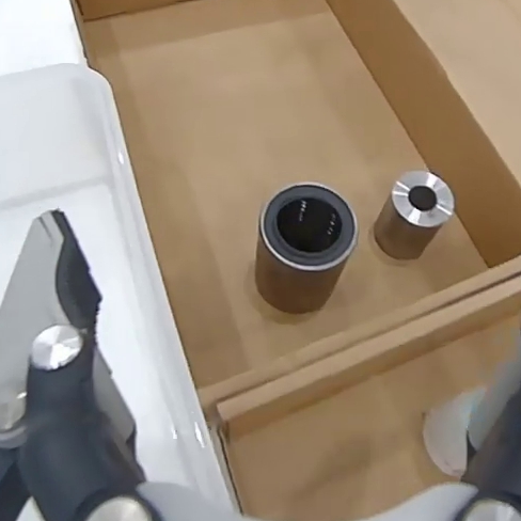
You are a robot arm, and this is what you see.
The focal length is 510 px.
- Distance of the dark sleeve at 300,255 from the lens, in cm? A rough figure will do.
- About 26 centimeters from the camera.
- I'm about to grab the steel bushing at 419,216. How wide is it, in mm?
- About 37 millimeters.
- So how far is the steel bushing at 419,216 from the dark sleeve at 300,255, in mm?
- I get 84 millimeters.
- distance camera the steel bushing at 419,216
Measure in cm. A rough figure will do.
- Estimated at 30 centimeters.
